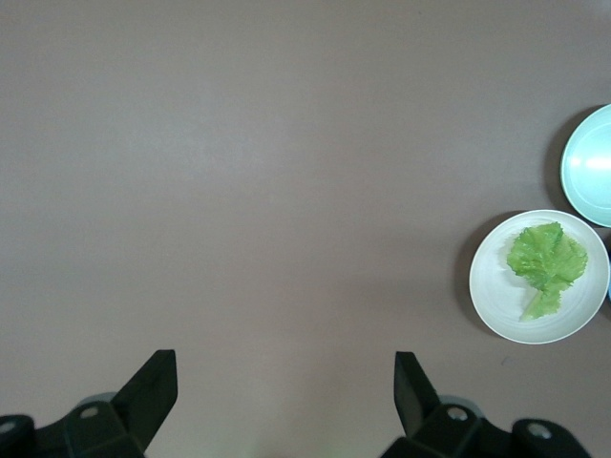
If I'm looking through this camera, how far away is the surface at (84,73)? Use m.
0.604 m
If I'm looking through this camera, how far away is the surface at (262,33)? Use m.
0.588 m
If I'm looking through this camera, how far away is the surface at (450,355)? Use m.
0.651 m
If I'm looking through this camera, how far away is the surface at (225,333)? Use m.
0.658 m
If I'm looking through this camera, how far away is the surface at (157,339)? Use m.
0.663 m
